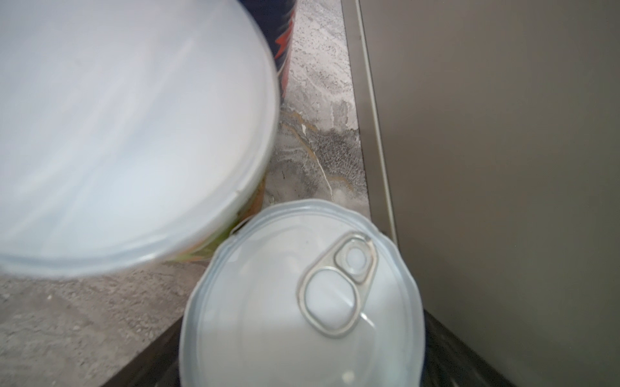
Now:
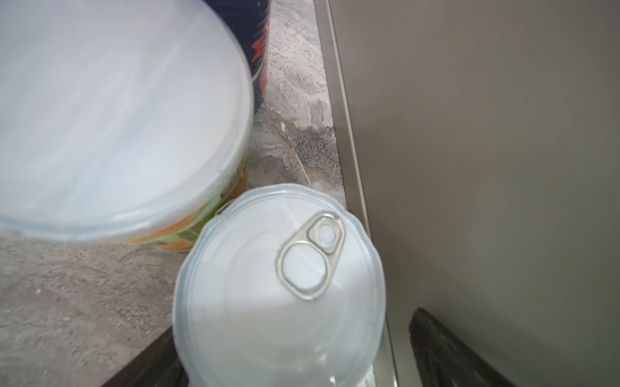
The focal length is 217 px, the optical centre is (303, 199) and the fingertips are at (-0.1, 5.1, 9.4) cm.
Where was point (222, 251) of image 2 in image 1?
[237, 276]
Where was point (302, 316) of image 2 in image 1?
[327, 354]
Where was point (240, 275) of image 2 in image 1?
[257, 305]
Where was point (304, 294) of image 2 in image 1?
[329, 330]
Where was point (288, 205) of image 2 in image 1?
[313, 224]
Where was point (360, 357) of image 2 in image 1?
out of view
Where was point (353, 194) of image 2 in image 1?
[378, 204]
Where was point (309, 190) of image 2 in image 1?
[336, 207]
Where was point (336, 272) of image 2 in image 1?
[367, 305]
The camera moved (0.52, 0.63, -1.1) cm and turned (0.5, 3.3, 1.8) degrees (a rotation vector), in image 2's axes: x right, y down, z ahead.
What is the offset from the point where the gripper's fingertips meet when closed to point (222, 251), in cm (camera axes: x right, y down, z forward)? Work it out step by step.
Match in image 1: (237, 276)
Lens distortion: small
Without the rotation = (237, 276) rotated by (-0.5, -3.3, -1.8) degrees = (225, 282)
Disparity in y = 282 - 251 = 31 px
Pixels from centre = 282 - 199 = 83 px
Depth = (focal length · move down - pixels from centre · move ahead) / disparity = (217 · 0.63 - 83 · (-1.1)) / 31 = (136.71 - (-91.3)) / 31 = 228.01 / 31 = 7.4 cm
Right of the camera ≈ -2.8 cm
Down from the camera ≈ 1.6 cm
Offset = (right, down, depth) - fingertips = (-2.8, 1.6, 7.4) - (-0.1, 5.1, 9.4) = (-2.7, -3.5, -2.0) cm
Would the fingertips close on that exact spot? no
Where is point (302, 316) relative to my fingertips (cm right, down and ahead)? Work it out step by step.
Match in image 1: (327, 354)
Lens distortion: small
Without the rotation = (327, 354) rotated by (-0.5, -3.3, -1.8) degrees = (319, 355)
Disparity in y = 355 - 316 = 39 px
Pixels from centre = 355 - 199 = 156 px
Depth = (focal length · move down - pixels from centre · move ahead) / disparity = (217 · 0.63 - 156 · (-1.1)) / 39 = (136.71 - (-171.6)) / 39 = 308.31 / 39 = 7.9 cm
Right of the camera ≈ 0.0 cm
Down from the camera ≈ 4.0 cm
Offset = (right, down, depth) - fingertips = (0.0, 4.0, 7.9) - (-0.1, 5.1, 9.4) = (0.1, -1.1, -1.5) cm
Would the fingertips close on that exact spot? maybe
